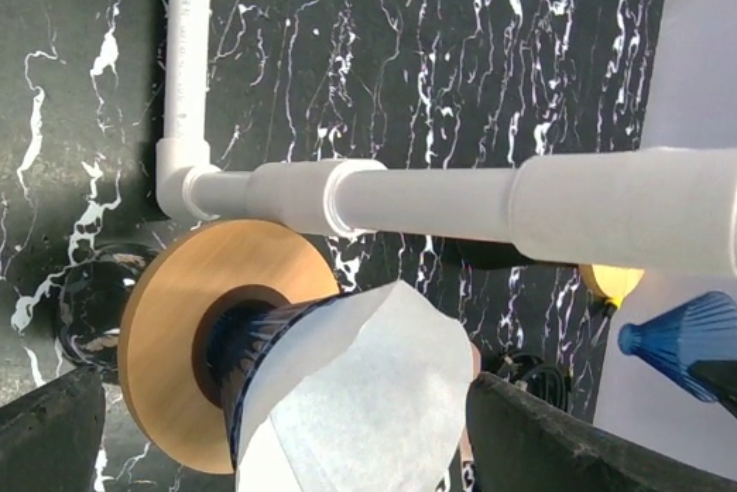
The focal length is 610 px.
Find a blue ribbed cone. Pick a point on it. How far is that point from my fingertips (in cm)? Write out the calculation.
Where the fingertips would meet: at (282, 380), depth ≈ 14.9 cm
Blue ribbed cone: at (700, 332), depth ≈ 52.2 cm
Forward = object depth - fingertip depth = 52.2 - 14.9 = 37.3 cm
Right of the fingertips ≈ 35.6 cm
Down from the fingertips ≈ 0.5 cm
Total distance = √(forward² + right² + down²) = √(37.3² + 35.6² + 0.5²) = 51.6 cm
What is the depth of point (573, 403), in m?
0.788
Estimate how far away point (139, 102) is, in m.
0.384
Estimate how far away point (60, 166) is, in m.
0.360
